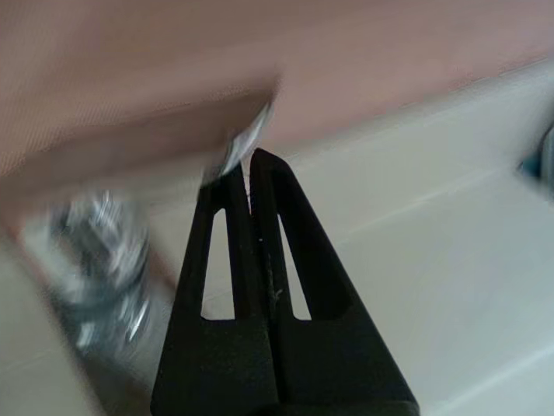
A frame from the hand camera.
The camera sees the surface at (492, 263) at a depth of 0.32m.
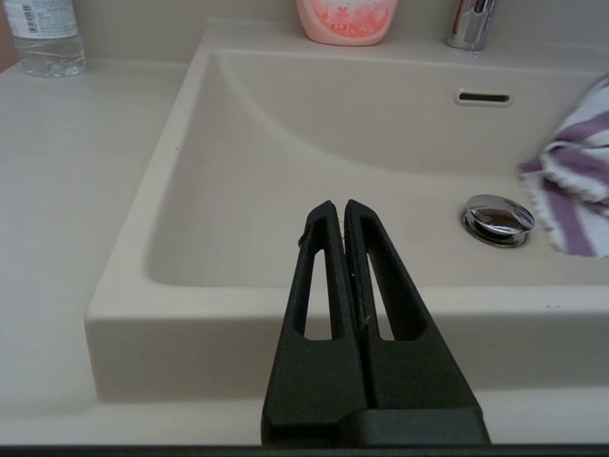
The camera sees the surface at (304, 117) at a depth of 0.43m.
